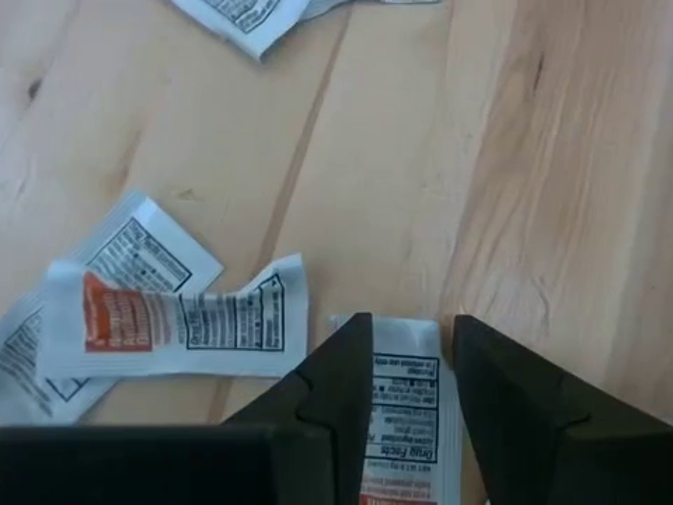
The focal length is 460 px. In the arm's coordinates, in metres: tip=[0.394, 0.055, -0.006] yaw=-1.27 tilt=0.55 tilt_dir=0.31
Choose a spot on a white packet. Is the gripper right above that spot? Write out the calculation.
White packet: at (125, 331)
Going straight down, the gripper lands at: (414, 331)
Error right in the image ≈ -0.070 m
Error up in the image ≈ -0.001 m
Image right, in the arm's axes = (cos(yaw), sin(yaw)) = (cos(-1.27), sin(-1.27)) = (0.296, -0.955)
Image up, in the arm's axes = (-sin(yaw), cos(yaw)) = (0.955, 0.296)
Move = error right · image right + error up · image up = -0.070 · (0.296, -0.955) + (-0.001) · (0.955, 0.296) = (-0.022, 0.067) m
Goal = tip + move = (0.394, 0.055) + (-0.022, 0.067) = (0.372, 0.122) m
Length of the move = √((-0.022)² + 0.067²) = 0.071 m
Lined up (within 0.02 m)? 0.071 ≥ 0.02, so no
